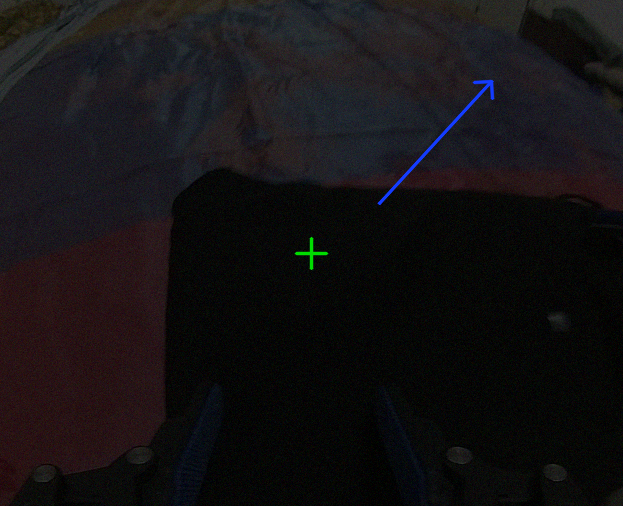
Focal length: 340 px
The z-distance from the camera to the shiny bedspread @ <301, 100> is 33.4 cm.
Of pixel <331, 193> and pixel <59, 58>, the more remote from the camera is pixel <59, 58>.
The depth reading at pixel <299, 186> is 20.1 cm.
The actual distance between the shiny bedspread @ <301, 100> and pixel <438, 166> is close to 15.5 cm.
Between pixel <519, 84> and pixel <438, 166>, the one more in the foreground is pixel <438, 166>.
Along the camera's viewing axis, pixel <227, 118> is 31.3 cm out.
